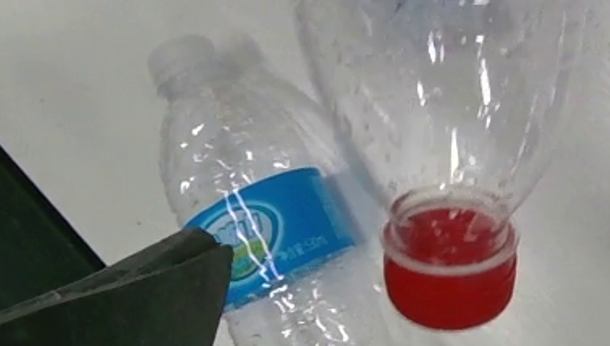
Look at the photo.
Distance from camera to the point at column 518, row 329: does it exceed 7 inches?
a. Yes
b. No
a
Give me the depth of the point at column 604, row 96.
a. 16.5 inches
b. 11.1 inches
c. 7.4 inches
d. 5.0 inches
b
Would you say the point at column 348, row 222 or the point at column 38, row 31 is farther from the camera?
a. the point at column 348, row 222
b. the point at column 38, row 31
b
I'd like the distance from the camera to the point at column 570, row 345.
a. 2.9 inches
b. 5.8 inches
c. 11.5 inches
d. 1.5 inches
c
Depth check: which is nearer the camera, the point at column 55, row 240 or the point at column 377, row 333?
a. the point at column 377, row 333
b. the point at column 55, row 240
a
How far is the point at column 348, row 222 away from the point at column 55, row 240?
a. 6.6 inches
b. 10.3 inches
a
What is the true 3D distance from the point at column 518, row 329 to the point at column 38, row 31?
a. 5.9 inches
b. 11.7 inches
b
